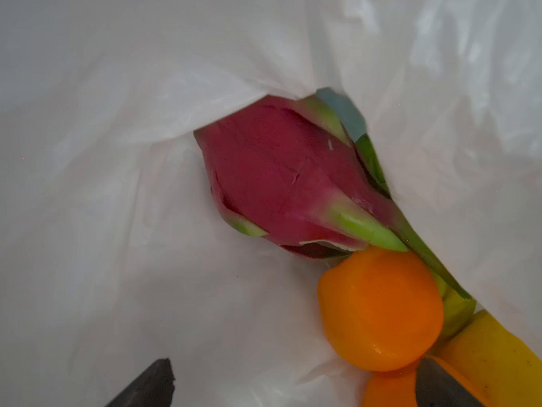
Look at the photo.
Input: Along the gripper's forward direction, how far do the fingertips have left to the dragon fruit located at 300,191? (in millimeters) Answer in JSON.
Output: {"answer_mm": 60}
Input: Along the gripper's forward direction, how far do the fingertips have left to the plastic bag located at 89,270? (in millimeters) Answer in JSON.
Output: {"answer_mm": 79}
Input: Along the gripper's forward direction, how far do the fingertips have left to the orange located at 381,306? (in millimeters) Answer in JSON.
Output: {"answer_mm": 51}
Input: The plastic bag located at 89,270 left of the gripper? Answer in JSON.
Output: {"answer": true}
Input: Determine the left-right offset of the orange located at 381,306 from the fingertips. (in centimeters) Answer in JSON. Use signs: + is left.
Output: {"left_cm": -5.0}
